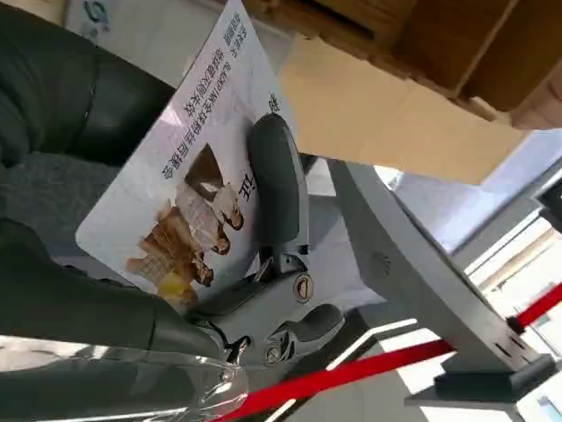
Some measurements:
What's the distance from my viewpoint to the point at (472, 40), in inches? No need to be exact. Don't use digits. seven inches
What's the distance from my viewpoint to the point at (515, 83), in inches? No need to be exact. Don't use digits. eight inches
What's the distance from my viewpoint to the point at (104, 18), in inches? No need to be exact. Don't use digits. seven inches
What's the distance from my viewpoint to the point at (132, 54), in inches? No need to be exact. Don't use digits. eight inches
